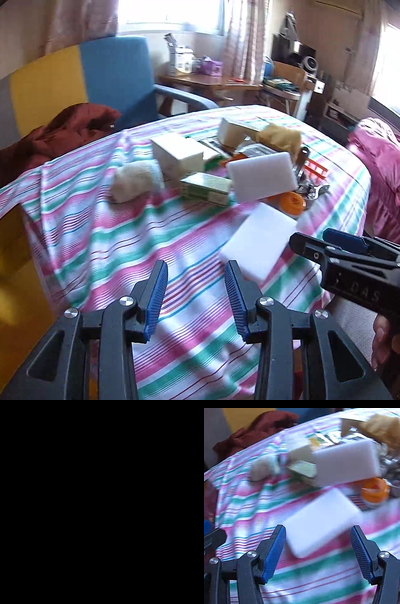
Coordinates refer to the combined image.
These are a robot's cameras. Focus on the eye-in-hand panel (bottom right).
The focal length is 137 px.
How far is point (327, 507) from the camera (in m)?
0.18
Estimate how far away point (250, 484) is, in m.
0.29
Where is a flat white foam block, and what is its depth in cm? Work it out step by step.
Pixel: (318, 519)
Edges: (287, 542), (351, 501)
Apparent size = √((351 - 287)² + (542 - 501)²) = 76 px
Physical size ≈ 9.8 cm
Distance = focal length · physical size / apparent size = 137 · 9.8 / 76 = 17.7 cm
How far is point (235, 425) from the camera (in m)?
0.79
